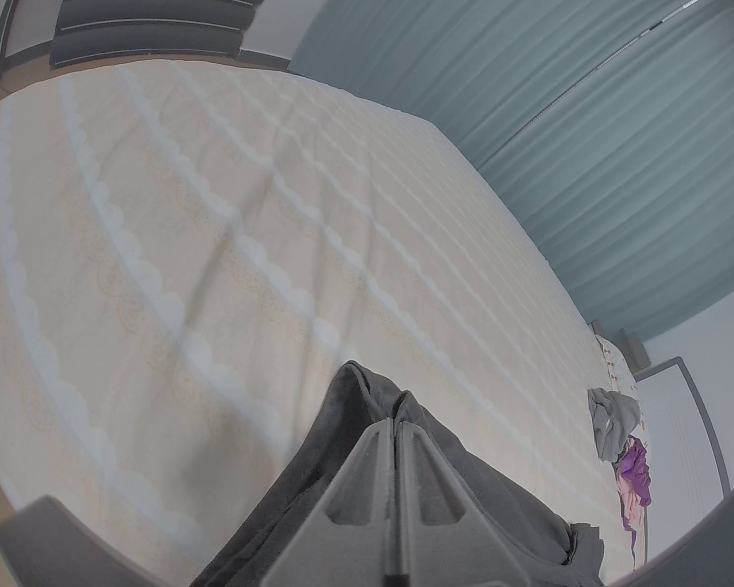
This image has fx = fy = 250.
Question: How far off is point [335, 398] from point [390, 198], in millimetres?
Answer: roughly 298 millimetres

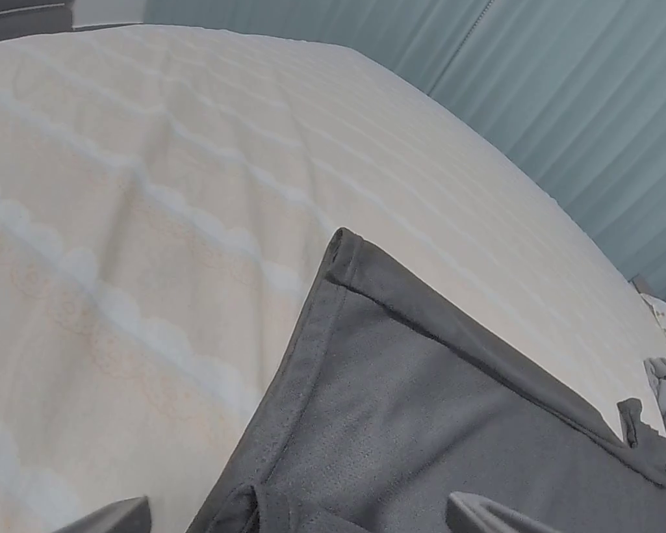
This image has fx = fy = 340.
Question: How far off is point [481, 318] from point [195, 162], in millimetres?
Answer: roughly 261 millimetres

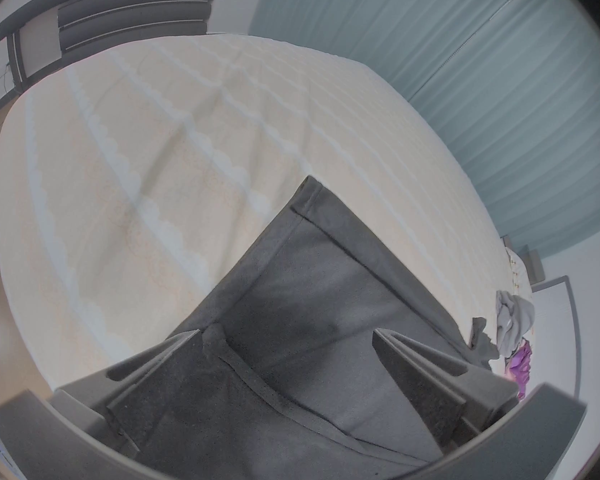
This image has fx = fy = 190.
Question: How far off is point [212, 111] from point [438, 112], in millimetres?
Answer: roughly 1502 millimetres

